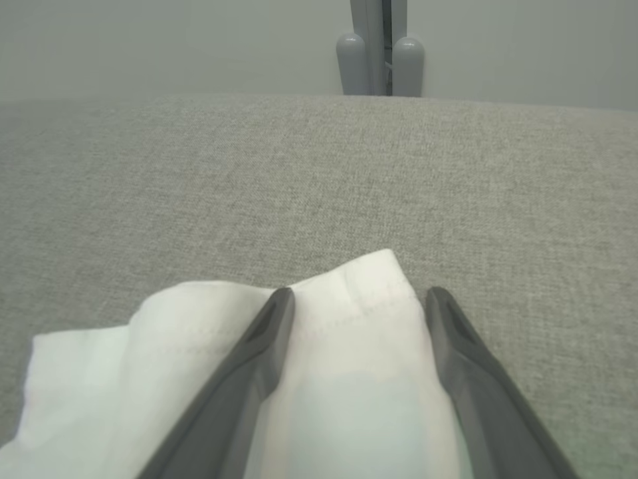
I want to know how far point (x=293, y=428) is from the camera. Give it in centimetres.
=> 8.2 cm
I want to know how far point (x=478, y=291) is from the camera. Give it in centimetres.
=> 9.6 cm
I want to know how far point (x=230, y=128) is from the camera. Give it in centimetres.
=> 17.8 cm
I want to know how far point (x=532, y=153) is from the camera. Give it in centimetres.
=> 13.0 cm
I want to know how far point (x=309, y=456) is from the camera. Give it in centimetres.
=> 7.6 cm
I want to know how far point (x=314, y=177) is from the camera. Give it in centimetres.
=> 14.1 cm
